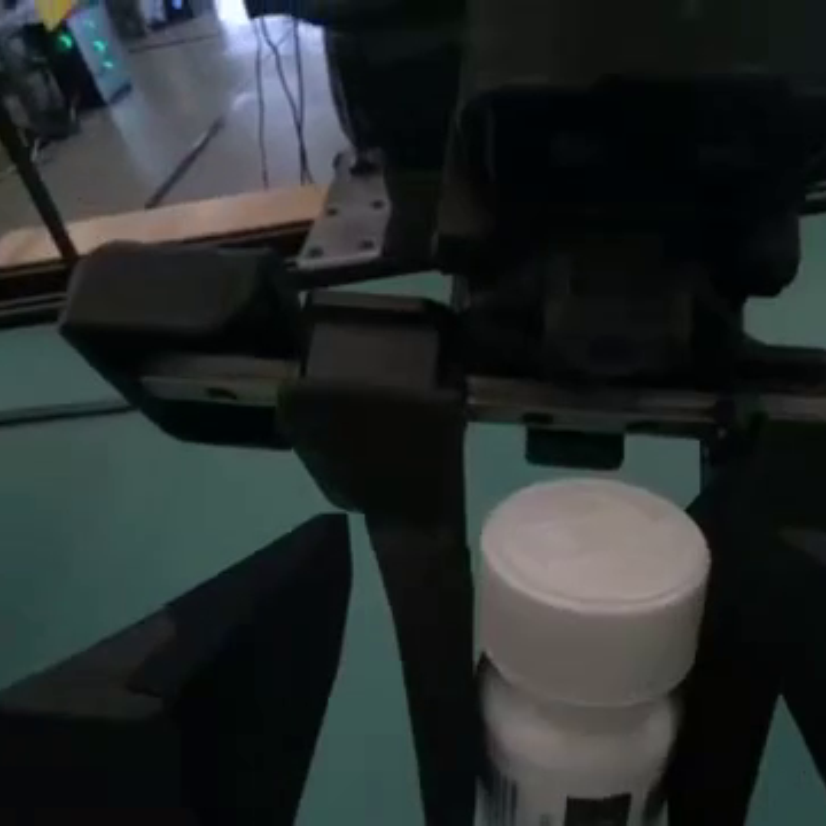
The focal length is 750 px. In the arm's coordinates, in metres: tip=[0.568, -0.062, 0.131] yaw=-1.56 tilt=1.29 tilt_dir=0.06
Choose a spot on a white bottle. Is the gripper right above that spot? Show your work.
White bottle: at (595, 554)
Where the gripper would land: (550, 549)
Error right in the picture ~ 0.007 m
Error up in the picture ~ -0.009 m
Picture right, in the arm's axes = (cos(yaw), sin(yaw)) = (cos(-1.56), sin(-1.56)) = (0.011, -1.000)
Picture up, in the arm's axes = (-sin(yaw), cos(yaw)) = (1.000, 0.011)
Move = error right * picture right + error up * picture up = 0.007 * (0.011, -1.000) + (-0.009) * (1.000, 0.011) = (-0.009, -0.007) m
Goal = tip + move = (0.568, -0.062) + (-0.009, -0.007) = (0.559, -0.069) m
Length of the move = sqrt((-0.009)**2 + (-0.007)**2) = 0.011 m
Lined up (within 0.02 m)? 0.011 < 0.02, so yes
